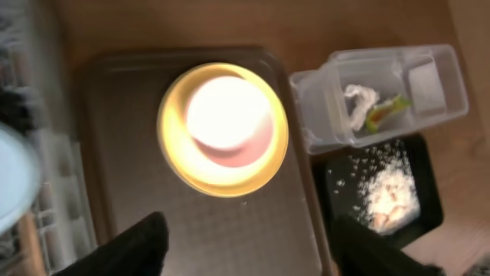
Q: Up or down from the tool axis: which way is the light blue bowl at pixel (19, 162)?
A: Down
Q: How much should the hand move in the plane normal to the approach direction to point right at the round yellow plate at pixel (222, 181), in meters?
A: 0.034 m left; 0.134 m down
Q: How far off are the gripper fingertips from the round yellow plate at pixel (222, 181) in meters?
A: 0.255 m
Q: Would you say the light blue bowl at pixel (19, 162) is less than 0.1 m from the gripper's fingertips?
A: No
